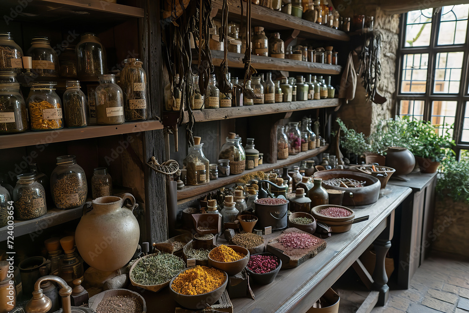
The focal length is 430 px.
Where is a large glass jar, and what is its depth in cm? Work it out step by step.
Position in the image: (134, 90)
Endpoints: (132, 57), (136, 120)
Size in pixels = sqrt((136 - 132)^2 + (120 - 57)^2) = 63 px
Physical size: about 26.2 cm
Distance from the camera = focal length * physical size / size in pixels = 430 * 26.2 / 63 = 178.8 cm
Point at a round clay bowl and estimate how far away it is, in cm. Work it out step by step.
Position in the image: (198, 298)
Endpoints: (174, 299), (223, 293)
Size in pixels = sqrt((223 - 174)^2 + (299 - 293)^2) = 49 px
Physical size: about 18.0 cm
Distance from the camera = focal length * physical size / size in pixels = 430 * 18.0 / 49 = 158.0 cm
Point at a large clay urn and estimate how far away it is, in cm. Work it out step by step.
Position in the image: (108, 232)
Endpoints: (98, 269), (121, 195)
Size in pixels = sqrt((121 - 98)^2 + (269 - 195)^2) = 77 px
Physical size: about 30.4 cm
Distance from the camera = focal length * physical size / size in pixels = 430 * 30.4 / 77 = 169.8 cm
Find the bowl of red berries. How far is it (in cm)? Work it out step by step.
Position in the image: (263, 267)
Endpoints: (247, 272), (281, 263)
Size in pixels = sqrt((281 - 247)^2 + (272 - 263)^2) = 35 px
Physical size: about 14.9 cm
Distance from the camera = focal length * physical size / size in pixels = 430 * 14.9 / 35 = 183.1 cm
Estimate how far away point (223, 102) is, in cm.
234.8
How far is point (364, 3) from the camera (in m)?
3.768
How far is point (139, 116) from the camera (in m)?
1.813
